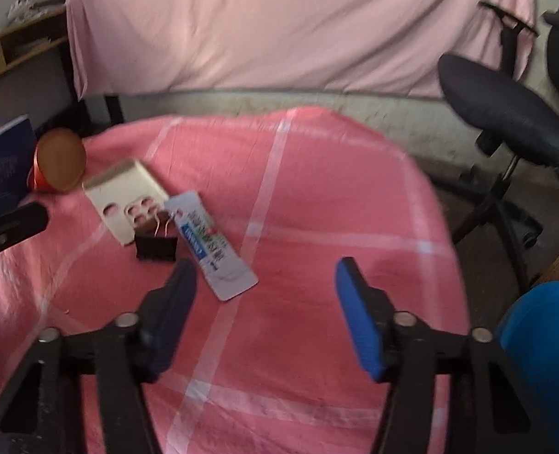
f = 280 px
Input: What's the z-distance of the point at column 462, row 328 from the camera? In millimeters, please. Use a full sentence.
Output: The photo places the point at column 462, row 328 at a depth of 121 mm.
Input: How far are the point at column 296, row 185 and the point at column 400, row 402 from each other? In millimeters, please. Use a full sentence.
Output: The vector from the point at column 296, row 185 to the point at column 400, row 402 has a length of 153 mm.
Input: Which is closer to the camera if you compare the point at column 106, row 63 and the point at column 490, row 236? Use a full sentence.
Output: Weighing the point at column 106, row 63 against the point at column 490, row 236 for camera distance, the nearer is the point at column 490, row 236.
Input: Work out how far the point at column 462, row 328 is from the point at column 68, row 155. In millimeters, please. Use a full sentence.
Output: Between the point at column 462, row 328 and the point at column 68, row 155, the distance is 294 mm.
